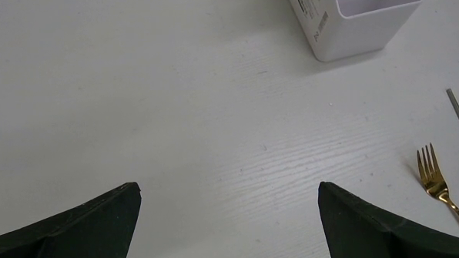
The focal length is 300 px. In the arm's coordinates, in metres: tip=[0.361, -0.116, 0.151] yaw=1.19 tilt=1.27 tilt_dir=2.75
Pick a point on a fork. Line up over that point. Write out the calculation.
Fork: pixel (433, 182)
Going straight down, the gripper lands at: (226, 228)
Error right in the image ~ 0.209 m
Error up in the image ~ 0.045 m
Image right, in the arm's axes = (cos(yaw), sin(yaw)) = (cos(1.19), sin(1.19)) = (0.372, 0.928)
Image up, in the arm's axes = (-sin(yaw), cos(yaw)) = (-0.928, 0.372)
Move = error right * image right + error up * image up = 0.209 * (0.372, 0.928) + 0.045 * (-0.928, 0.372) = (0.036, 0.211) m
Target = tip + move = (0.361, -0.116) + (0.036, 0.211) = (0.397, 0.095) m
Length of the move = sqrt(0.036**2 + 0.211**2) = 0.214 m
Lined up to begin with (within 0.02 m)? 0.214 >= 0.02, so no
